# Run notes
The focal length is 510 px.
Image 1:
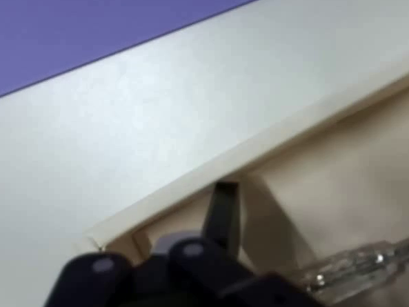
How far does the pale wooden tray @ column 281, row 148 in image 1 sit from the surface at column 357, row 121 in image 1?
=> 0.028 m
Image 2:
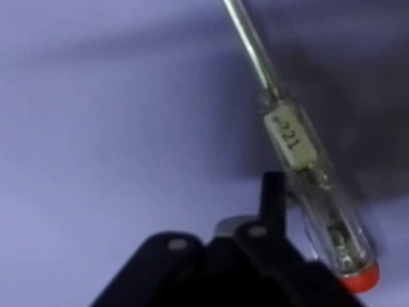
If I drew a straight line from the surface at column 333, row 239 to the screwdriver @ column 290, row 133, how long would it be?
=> 0.039 m
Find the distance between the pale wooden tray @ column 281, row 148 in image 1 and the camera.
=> 0.174 m
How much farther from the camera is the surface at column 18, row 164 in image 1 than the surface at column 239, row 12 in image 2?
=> 0.039 m
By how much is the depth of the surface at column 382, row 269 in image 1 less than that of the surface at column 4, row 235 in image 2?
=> 0.025 m
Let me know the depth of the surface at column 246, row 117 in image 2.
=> 0.168 m
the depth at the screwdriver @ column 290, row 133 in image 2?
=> 0.158 m
